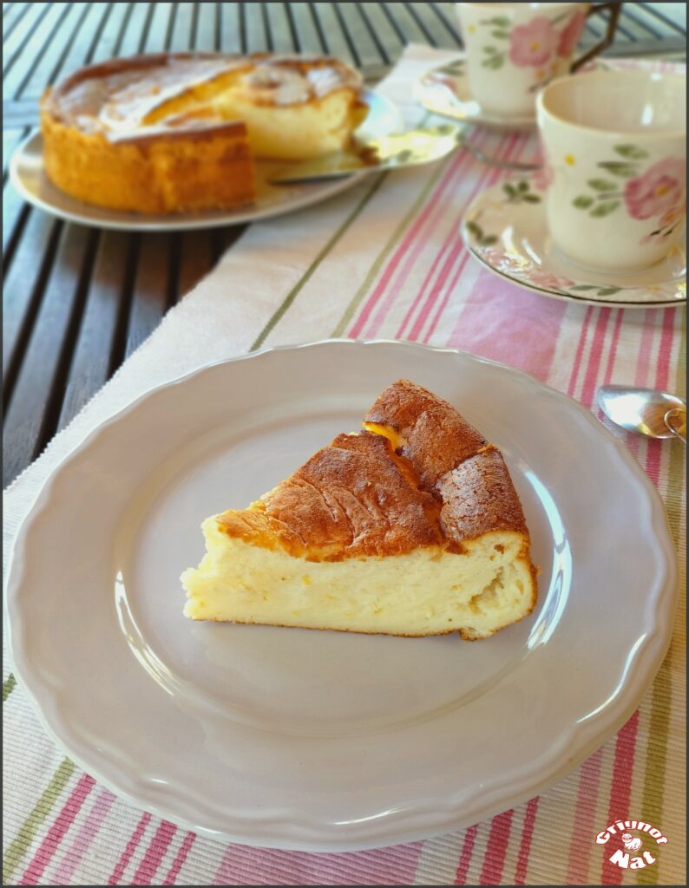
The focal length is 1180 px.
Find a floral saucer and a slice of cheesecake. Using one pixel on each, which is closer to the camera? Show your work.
Floral saucer: pixel (461, 101), depth ≈ 75.1 cm
Slice of cheesecake: pixel (378, 534), depth ≈ 47.9 cm
Comparison: 47.9 < 75.1
Answer: slice of cheesecake
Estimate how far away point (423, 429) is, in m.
0.50
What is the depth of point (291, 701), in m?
0.46
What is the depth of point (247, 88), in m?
0.76
